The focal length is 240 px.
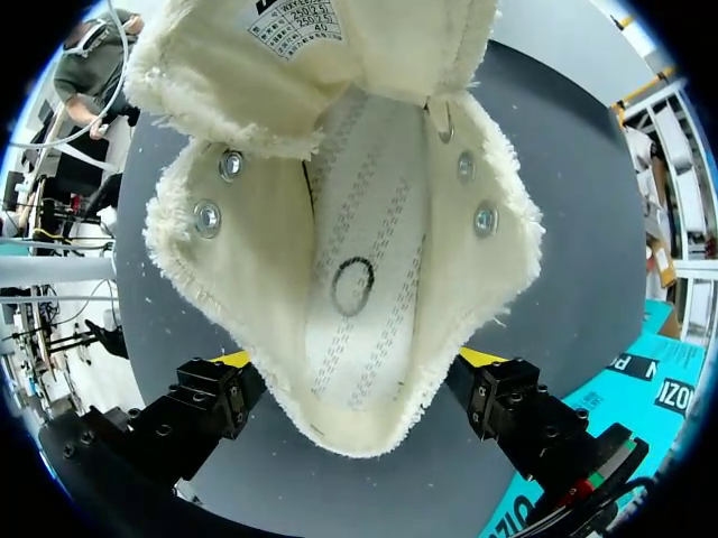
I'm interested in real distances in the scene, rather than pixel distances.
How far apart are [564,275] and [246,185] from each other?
0.222 meters

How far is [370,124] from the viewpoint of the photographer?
0.134 metres

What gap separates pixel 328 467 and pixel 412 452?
0.233 feet

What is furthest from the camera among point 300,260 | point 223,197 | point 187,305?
point 187,305

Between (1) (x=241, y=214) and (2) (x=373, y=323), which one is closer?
(1) (x=241, y=214)

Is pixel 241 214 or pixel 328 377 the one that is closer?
pixel 241 214

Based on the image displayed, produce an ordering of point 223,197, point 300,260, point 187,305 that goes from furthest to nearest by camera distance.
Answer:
point 187,305
point 300,260
point 223,197

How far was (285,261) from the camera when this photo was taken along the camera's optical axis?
10.2 cm

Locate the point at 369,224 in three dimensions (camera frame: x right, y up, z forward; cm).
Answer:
(0.5, 2.3, 13.3)

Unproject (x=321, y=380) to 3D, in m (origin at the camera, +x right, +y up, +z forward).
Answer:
(-0.024, -0.069, 0.129)

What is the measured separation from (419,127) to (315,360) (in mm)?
161

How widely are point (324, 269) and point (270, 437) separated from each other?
0.474 feet

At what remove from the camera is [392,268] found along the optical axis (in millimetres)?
132

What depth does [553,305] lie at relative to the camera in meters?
0.142

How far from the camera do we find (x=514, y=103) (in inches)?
5.49

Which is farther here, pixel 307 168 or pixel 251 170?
pixel 307 168

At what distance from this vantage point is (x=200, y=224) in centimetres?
5.0

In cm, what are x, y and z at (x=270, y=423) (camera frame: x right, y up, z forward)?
(-6.8, -11.9, 14.1)

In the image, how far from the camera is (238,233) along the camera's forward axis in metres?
0.068

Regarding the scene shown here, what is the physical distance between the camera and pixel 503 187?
0.140ft

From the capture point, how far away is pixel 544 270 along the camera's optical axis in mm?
142

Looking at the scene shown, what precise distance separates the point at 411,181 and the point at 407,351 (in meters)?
0.101

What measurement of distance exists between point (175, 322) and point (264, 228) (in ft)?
0.446
